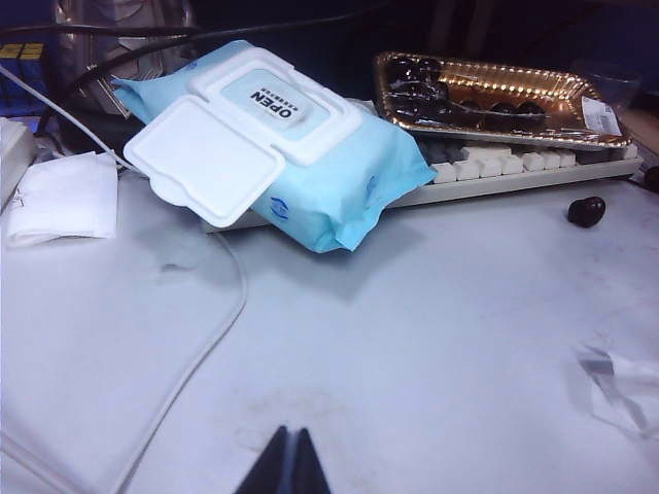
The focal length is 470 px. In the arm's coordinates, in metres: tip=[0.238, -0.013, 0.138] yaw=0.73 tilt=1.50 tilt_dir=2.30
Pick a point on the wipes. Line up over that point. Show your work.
Wipes: pixel (622, 382)
Going straight down, the gripper lands: below the image
Gap right in the image ~ 0.192 m
Gap up in the image ~ 0.141 m
Image right, in the arm's axes = (cos(yaw), sin(yaw)) = (cos(0.73), sin(0.73)) = (0.745, 0.667)
Image up, in the arm's axes = (-sin(yaw), cos(yaw)) = (-0.667, 0.745)
Move = gap right * image right + gap up * image up = 0.192 * (0.745, 0.667) + 0.141 * (-0.667, 0.745) = (0.049, 0.233) m
Goal = tip + move = (0.238, -0.013) + (0.049, 0.233) = (0.287, 0.220) m
Length of the move = sqrt(0.049**2 + 0.233**2) = 0.238 m
Lined up before the move (within 0.02 m)? 0.238 >= 0.02, so no
